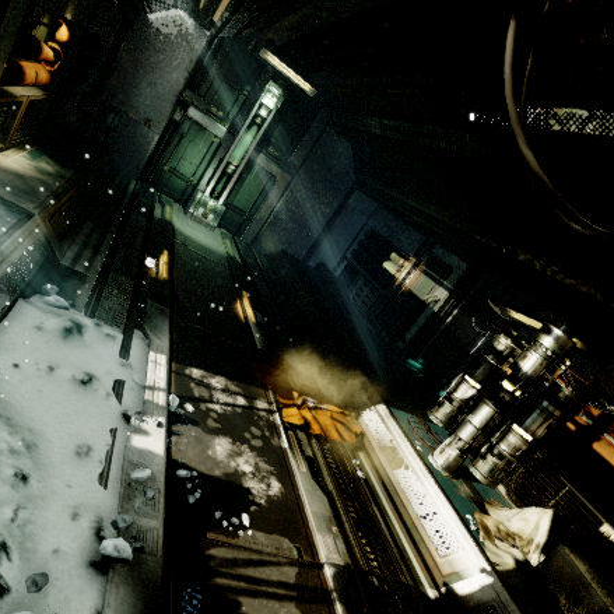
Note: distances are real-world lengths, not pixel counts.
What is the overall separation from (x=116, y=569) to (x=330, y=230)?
12208mm

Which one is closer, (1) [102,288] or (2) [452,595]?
(2) [452,595]

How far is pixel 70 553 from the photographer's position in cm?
255

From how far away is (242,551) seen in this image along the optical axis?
11.3 feet

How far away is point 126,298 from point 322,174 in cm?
871

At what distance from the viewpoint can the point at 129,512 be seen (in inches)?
121

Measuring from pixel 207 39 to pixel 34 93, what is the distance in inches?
228

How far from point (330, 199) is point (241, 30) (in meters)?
5.10

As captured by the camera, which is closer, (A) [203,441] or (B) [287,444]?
(A) [203,441]

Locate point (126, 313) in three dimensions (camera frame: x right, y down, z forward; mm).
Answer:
(-2238, 92, 5520)

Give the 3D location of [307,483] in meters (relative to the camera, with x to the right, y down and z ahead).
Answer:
(0.00, 1.87, 4.67)

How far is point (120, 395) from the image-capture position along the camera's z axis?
4.11 meters

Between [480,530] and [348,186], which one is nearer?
[480,530]

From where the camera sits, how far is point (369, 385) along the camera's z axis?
24.7 ft

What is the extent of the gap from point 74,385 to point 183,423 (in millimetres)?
1078

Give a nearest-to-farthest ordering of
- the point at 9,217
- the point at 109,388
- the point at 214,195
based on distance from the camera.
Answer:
the point at 109,388
the point at 9,217
the point at 214,195

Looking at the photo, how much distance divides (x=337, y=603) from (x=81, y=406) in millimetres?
2635

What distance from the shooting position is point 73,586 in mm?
2434

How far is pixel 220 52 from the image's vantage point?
1135cm

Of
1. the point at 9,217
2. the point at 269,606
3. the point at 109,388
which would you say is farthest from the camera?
the point at 9,217

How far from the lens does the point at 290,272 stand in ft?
40.2

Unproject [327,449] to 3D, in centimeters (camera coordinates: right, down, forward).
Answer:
(27, 182, 563)

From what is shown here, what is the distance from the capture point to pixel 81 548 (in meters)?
2.61
